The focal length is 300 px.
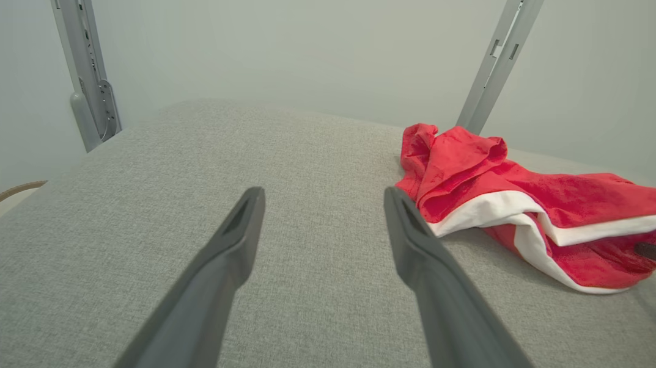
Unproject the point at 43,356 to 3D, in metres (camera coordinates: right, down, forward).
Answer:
(-0.168, 0.103, 0.161)

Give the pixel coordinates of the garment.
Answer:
(535,196)

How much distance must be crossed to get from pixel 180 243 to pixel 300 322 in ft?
0.37

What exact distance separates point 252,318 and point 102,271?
0.12 meters

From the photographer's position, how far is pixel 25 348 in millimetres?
161

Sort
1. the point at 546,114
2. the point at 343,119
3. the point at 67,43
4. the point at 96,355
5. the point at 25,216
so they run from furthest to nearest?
the point at 546,114, the point at 67,43, the point at 343,119, the point at 25,216, the point at 96,355

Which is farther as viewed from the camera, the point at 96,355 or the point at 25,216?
the point at 25,216

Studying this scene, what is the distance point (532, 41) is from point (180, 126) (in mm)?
768

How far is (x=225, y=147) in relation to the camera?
0.35m

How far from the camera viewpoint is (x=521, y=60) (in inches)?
27.75

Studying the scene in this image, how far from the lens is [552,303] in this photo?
0.791 feet

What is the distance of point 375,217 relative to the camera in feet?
0.94

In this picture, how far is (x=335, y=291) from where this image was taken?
0.22 metres

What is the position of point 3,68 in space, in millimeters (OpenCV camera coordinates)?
(-583, -209, 477)

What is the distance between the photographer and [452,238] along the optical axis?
27.9cm

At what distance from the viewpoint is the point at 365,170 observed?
351mm

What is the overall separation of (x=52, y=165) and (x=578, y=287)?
0.92 metres

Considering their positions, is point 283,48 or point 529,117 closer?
point 283,48
